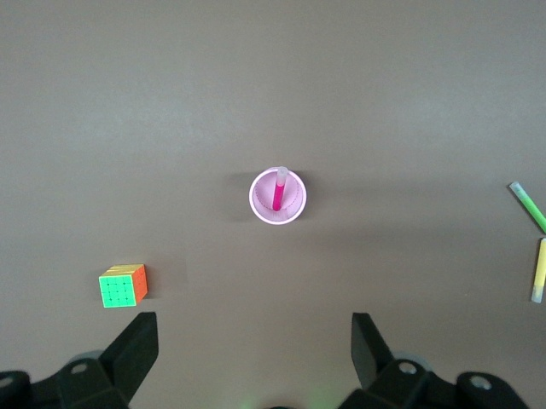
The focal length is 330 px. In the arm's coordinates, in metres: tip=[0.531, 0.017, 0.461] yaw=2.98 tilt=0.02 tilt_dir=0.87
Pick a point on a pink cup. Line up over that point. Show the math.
Pink cup: at (270, 217)
Going straight down, the gripper lands at: (272, 222)
Error right in the image ≈ -0.004 m
Error up in the image ≈ 0.004 m
Image right, in the arm's axes = (cos(yaw), sin(yaw)) = (cos(2.98), sin(2.98)) = (-0.987, 0.161)
Image up, in the arm's axes = (-sin(yaw), cos(yaw)) = (-0.161, -0.987)
Move = error right × image right + error up × image up = -0.004 × (-0.987, 0.161) + 0.004 × (-0.161, -0.987) = (0.003, -0.005) m
Goal = tip + move = (0.531, 0.017) + (0.003, -0.005) = (0.534, 0.012) m
Length of the move = √(0.003² + (-0.005)²) = 0.006 m
Lined up before moving (within 0.02 m)? 0.006 < 0.02, so yes
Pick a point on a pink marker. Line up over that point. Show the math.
Pink marker: at (281, 172)
Going straight down, the gripper lands at: (272, 222)
Error right in the image ≈ 0.018 m
Error up in the image ≈ 0.079 m
Image right, in the arm's axes = (cos(yaw), sin(yaw)) = (cos(2.98), sin(2.98)) = (-0.987, 0.161)
Image up, in the arm's axes = (-sin(yaw), cos(yaw)) = (-0.161, -0.987)
Move = error right × image right + error up × image up = 0.018 × (-0.987, 0.161) + 0.079 × (-0.161, -0.987) = (-0.030, -0.075) m
Goal = tip + move = (0.531, 0.017) + (-0.030, -0.075) = (0.501, -0.058) m
Length of the move = √((-0.030)² + (-0.075)²) = 0.081 m
Lined up before moving (within 0.02 m)? 0.081 ≥ 0.02, so no
